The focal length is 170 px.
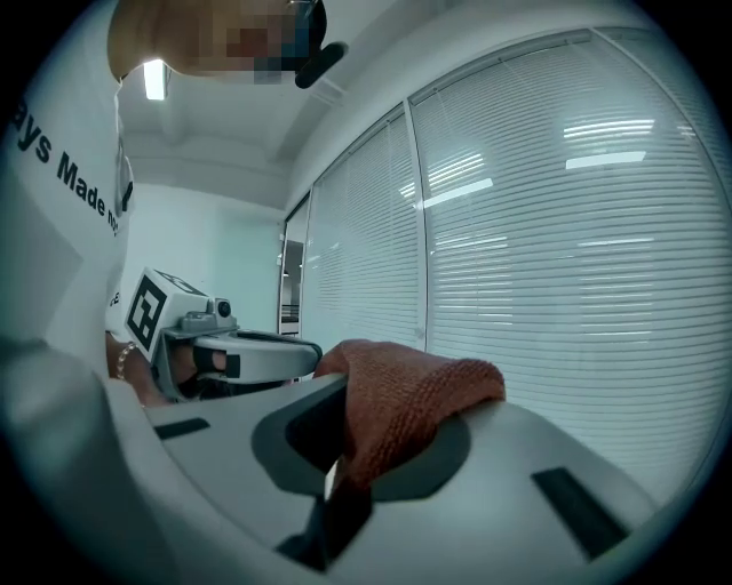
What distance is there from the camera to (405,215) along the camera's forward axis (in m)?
0.67

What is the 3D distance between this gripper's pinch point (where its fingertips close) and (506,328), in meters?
0.48

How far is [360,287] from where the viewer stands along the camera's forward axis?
84.2 cm

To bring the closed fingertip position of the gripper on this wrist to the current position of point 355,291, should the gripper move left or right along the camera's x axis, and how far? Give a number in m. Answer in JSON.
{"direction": "left", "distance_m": 0.053}

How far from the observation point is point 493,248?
423mm

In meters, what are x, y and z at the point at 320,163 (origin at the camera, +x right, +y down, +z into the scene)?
(-0.413, -1.129, 1.321)

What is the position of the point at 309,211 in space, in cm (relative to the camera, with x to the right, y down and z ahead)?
(-50.5, -68.4, 140.1)

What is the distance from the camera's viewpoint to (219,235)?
61.46 inches

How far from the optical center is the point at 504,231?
396mm

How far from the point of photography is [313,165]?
1443mm

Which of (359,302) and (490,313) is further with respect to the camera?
(359,302)

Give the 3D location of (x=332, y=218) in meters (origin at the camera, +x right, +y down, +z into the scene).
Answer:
(-0.235, -0.482, 1.110)

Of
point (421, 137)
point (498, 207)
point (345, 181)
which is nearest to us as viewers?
point (498, 207)

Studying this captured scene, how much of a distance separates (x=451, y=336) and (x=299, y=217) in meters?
2.12

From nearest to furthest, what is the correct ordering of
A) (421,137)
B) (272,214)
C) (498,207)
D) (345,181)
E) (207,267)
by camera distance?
(498,207) → (421,137) → (345,181) → (207,267) → (272,214)

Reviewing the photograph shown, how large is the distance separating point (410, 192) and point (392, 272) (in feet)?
1.14

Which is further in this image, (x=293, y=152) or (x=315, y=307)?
(x=293, y=152)

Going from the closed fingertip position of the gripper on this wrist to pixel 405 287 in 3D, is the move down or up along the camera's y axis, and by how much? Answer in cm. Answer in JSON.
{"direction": "up", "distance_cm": 6.2}

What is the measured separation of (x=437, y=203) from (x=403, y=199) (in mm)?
175

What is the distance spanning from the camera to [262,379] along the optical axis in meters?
0.12

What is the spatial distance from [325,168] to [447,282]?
1.33m

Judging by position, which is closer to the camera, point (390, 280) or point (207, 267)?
point (390, 280)

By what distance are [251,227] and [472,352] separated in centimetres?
237.9

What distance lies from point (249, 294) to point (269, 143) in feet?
6.65

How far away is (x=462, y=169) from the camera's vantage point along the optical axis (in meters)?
0.48

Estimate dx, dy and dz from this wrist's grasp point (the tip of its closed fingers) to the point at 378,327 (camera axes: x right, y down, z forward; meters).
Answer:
(0.055, 0.110, 0.629)

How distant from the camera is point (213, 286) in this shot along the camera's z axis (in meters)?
1.53
